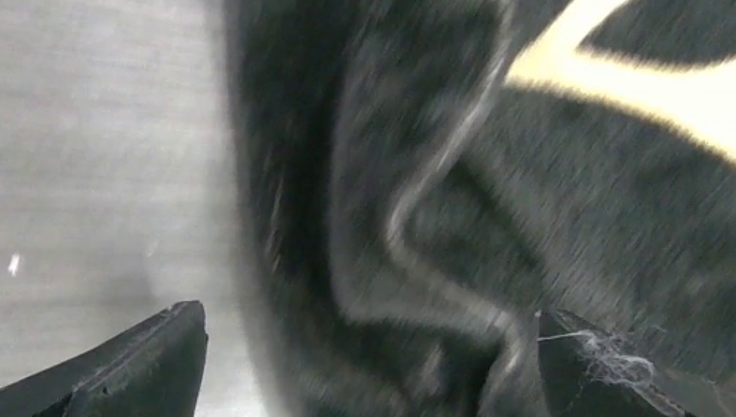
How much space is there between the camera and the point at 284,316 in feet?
0.66

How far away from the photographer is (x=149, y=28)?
193 millimetres

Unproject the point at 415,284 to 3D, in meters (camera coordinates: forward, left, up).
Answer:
(0.191, -0.014, -0.023)

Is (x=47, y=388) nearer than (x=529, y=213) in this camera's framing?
Yes

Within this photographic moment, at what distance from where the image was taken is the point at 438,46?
6.70 inches

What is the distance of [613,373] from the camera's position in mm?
97

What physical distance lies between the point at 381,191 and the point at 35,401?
112 mm

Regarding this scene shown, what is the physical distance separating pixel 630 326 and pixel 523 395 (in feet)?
0.13

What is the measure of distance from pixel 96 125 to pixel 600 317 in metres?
0.16

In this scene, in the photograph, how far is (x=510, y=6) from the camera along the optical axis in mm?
163

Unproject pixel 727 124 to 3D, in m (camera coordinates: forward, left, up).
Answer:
(0.166, -0.095, 0.022)

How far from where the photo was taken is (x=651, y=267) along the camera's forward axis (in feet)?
0.57

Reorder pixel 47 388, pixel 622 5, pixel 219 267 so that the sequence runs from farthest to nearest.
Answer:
pixel 219 267 > pixel 622 5 > pixel 47 388

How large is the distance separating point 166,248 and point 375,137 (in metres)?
0.07

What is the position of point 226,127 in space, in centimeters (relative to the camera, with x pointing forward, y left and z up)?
(20.2, 4.4, 2.5)

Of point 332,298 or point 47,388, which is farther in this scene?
point 332,298

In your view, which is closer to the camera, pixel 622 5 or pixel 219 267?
pixel 622 5

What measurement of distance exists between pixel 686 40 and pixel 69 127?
0.554 ft

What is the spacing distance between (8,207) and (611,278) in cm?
17.0

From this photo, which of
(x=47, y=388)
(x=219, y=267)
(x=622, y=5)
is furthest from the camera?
(x=219, y=267)

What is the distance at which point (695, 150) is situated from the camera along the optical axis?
6.61 inches

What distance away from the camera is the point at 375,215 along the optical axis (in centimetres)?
18.7

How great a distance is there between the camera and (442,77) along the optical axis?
172 mm
